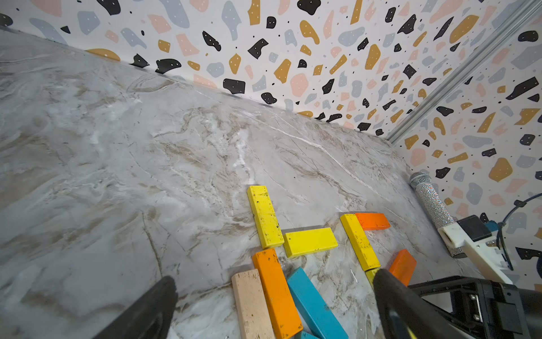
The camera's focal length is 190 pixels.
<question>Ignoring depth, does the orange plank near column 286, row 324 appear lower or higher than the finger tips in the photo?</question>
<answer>lower</answer>
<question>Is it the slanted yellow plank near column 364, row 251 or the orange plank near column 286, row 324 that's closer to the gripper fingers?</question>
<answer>orange plank</answer>
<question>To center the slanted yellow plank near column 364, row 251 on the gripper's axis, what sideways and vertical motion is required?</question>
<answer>right 15.9 cm, then down 15.7 cm</answer>
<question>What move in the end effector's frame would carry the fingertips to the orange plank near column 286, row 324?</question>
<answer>right 2.0 cm, then down 13.5 cm, then forward 5.2 cm</answer>
